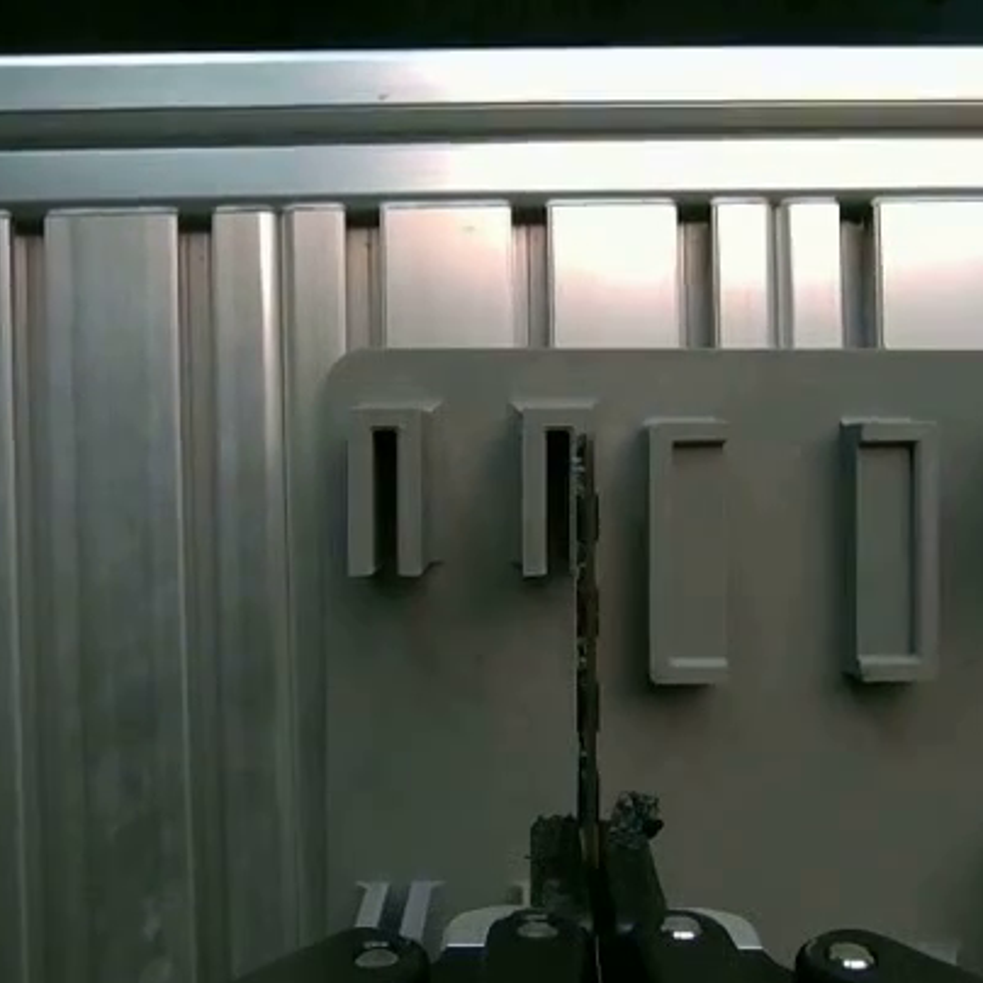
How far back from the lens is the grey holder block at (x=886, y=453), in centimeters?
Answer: 21.6 centimeters.
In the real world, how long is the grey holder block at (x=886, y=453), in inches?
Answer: 2.3 inches.
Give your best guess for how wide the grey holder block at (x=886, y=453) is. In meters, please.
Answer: 0.019 meters.
